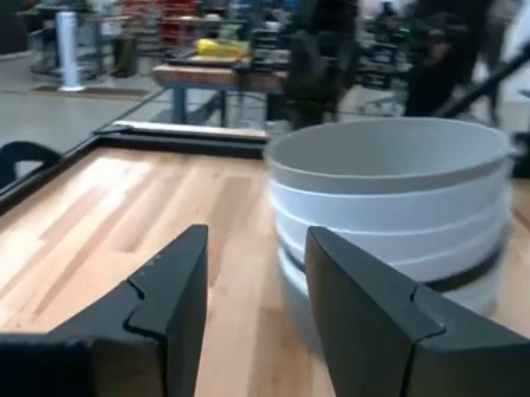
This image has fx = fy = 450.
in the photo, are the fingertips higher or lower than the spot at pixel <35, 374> higher
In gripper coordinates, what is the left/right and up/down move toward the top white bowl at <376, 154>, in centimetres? right by 11.7 / down by 6.1
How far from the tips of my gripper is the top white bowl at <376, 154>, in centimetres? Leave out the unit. 29.4
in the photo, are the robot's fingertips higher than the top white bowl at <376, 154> no
